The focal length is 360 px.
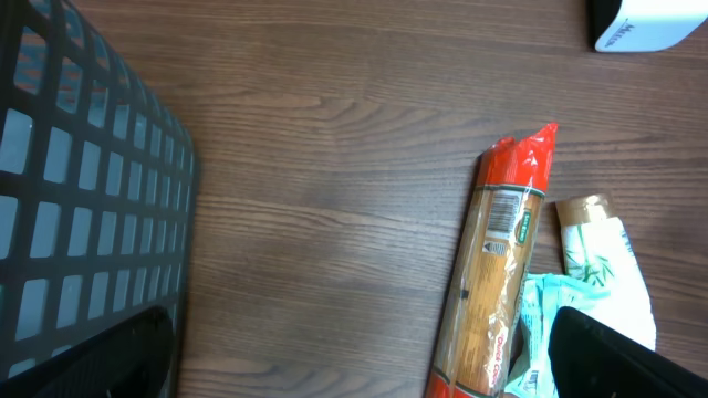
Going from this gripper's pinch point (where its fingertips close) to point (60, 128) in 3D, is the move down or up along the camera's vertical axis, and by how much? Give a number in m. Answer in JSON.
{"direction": "up", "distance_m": 0.068}

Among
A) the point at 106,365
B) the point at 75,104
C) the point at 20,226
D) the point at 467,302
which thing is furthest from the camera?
the point at 467,302

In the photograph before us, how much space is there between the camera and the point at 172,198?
0.991ft

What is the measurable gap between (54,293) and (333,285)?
23.2 centimetres

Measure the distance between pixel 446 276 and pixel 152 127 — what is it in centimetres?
29.3

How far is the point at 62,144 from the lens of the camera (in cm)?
17.3

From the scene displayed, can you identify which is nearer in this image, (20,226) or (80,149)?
(20,226)

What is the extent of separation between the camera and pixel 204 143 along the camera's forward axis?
0.386 m

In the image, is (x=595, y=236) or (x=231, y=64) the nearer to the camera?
(x=595, y=236)

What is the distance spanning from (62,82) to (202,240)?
8.83 inches

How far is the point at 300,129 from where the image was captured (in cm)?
38.8

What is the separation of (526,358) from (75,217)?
35.9cm

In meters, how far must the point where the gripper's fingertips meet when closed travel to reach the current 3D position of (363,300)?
0.275

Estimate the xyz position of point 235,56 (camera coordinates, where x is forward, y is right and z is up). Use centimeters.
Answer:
(40.1, -13.5, 16.1)

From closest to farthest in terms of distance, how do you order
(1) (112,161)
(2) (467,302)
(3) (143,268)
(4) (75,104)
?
(4) (75,104) → (1) (112,161) → (3) (143,268) → (2) (467,302)

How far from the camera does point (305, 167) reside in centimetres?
38.2

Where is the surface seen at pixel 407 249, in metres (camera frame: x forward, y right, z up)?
(0.369, 0.054, -0.050)

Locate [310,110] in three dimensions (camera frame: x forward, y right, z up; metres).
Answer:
(0.391, -0.049, 0.098)

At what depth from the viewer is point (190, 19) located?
1.337 feet

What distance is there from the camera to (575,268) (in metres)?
0.342

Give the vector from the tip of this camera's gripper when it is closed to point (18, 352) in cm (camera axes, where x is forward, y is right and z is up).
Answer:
(6.0, -14.6, -3.2)

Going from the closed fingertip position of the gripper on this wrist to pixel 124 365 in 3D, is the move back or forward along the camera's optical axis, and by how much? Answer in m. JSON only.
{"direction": "back", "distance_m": 0.021}

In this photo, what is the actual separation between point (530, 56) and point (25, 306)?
46.6 centimetres

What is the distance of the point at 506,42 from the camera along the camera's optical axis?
401mm

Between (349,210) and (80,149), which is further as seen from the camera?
(349,210)

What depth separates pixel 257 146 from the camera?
1.265 feet

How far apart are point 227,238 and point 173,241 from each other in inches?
2.60
